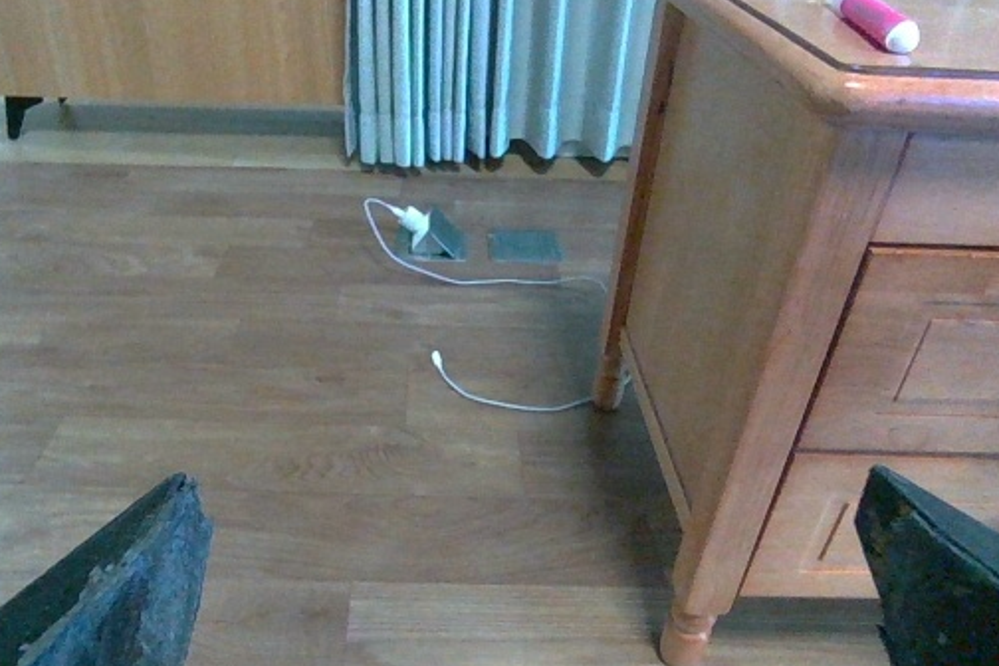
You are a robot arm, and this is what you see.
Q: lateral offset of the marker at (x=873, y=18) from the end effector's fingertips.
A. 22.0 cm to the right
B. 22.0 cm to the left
A. 22.0 cm to the right
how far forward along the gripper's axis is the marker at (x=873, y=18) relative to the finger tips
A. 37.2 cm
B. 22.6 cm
A. 37.2 cm
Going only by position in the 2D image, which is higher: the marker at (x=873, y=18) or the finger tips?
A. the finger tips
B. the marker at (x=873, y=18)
B. the marker at (x=873, y=18)
